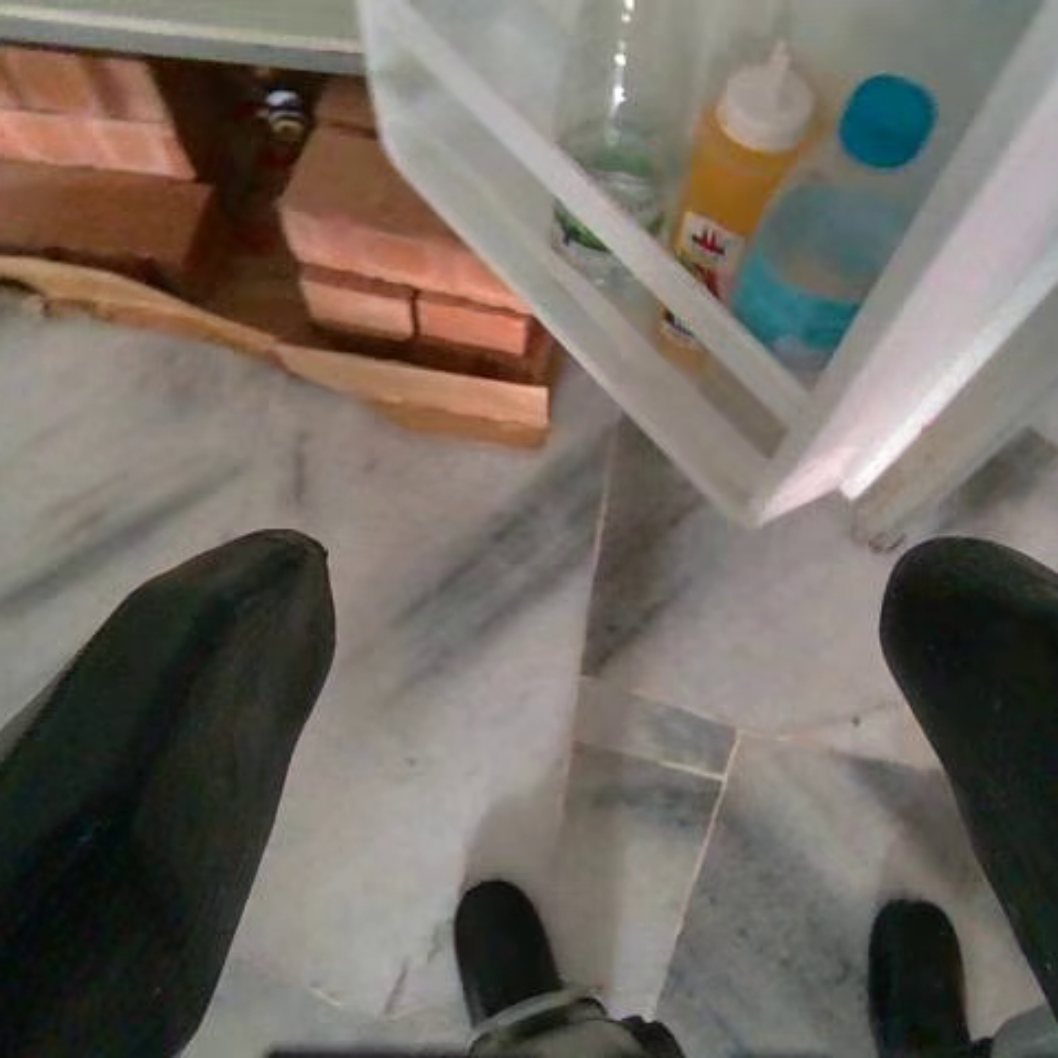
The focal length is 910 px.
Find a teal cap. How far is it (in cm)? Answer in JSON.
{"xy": [891, 111], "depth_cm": 31.8}
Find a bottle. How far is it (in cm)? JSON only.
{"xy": [754, 133], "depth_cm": 35.9}
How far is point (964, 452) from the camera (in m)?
0.460
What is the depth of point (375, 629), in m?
0.738
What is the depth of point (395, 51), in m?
0.458
